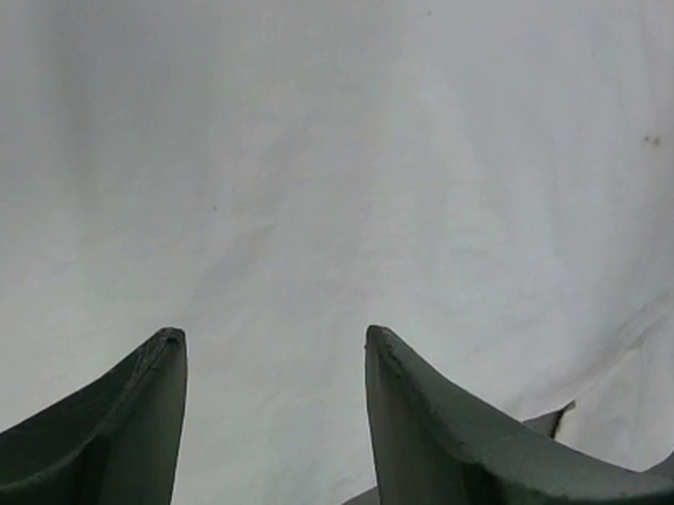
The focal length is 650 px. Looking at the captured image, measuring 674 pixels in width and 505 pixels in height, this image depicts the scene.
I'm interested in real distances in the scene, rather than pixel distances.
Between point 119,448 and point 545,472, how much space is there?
54mm

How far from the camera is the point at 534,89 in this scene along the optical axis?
290 mm

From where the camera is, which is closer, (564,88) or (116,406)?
(116,406)

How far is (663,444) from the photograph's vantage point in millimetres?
508

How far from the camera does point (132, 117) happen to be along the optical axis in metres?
0.187

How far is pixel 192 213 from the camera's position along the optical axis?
21.1 cm

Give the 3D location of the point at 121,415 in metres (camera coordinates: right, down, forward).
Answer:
(-0.031, 0.023, 0.090)

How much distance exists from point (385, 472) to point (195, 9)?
0.459 ft

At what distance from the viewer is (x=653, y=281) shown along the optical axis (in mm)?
424

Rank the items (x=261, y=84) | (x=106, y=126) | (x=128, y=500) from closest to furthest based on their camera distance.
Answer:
(x=128, y=500)
(x=106, y=126)
(x=261, y=84)

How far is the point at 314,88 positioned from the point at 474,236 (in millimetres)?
118

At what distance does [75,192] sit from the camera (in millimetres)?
185

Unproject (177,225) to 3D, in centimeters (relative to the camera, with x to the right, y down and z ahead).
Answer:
(-5.3, -0.9, 20.9)

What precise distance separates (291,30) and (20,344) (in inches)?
5.19

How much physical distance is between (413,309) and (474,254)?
0.131ft

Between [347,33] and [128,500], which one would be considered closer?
[128,500]

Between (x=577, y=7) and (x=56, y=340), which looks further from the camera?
(x=577, y=7)

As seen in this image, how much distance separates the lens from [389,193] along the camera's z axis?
0.261 meters

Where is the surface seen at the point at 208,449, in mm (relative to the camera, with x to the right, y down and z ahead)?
(-52, 79, 254)

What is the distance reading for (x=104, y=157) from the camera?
0.187 metres

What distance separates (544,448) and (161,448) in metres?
0.066

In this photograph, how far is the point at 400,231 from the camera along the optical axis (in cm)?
27.3

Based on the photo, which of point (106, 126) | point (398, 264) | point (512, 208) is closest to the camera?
point (106, 126)
